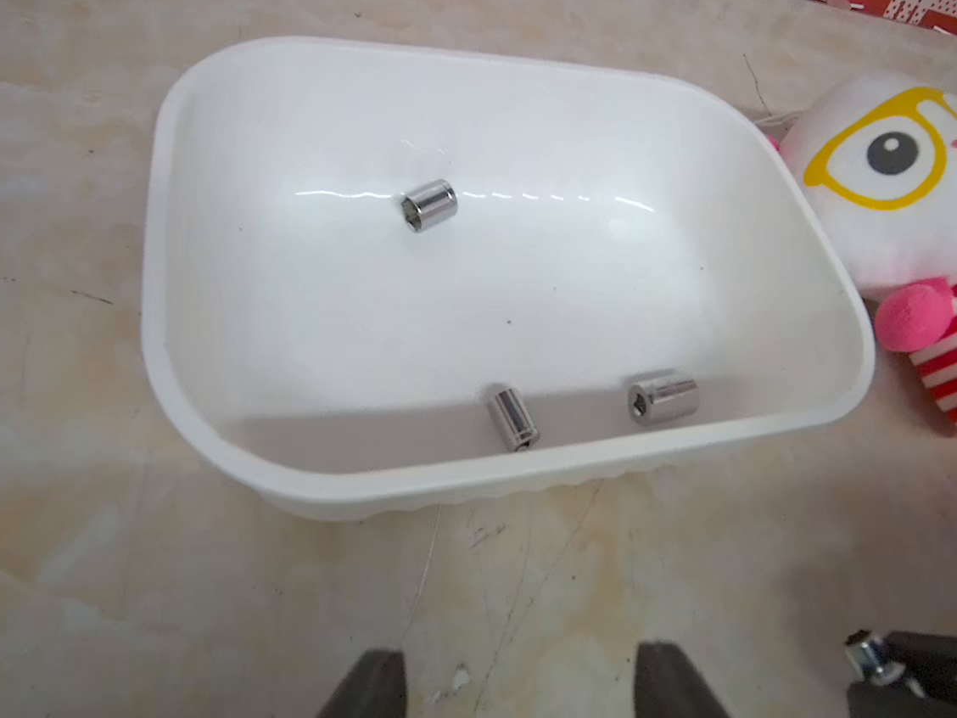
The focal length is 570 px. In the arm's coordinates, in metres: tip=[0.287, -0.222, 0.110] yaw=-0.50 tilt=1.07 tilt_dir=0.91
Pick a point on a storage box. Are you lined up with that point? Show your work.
Storage box: pixel (154, 291)
Going straight down, the gripper lands at: (425, 711)
Error right in the image ≈ -0.088 m
Error up in the image ≈ 0.084 m
Image right, in the arm's axes = (cos(yaw), sin(yaw)) = (cos(-0.50), sin(-0.50)) = (0.878, -0.479)
Image up, in the arm's axes = (-sin(yaw), cos(yaw)) = (0.479, 0.878)
Move = error right × image right + error up × image up = -0.088 × (0.878, -0.479) + 0.084 × (0.479, 0.878) = (-0.037, 0.116) m
New position = tip + move = (0.287, -0.222) + (-0.037, 0.116) = (0.250, -0.106) m
Distance to move = √((-0.037)² + 0.116²) = 0.122 m
Lined up (within 0.02 m)? 0.122 ≥ 0.02, so no
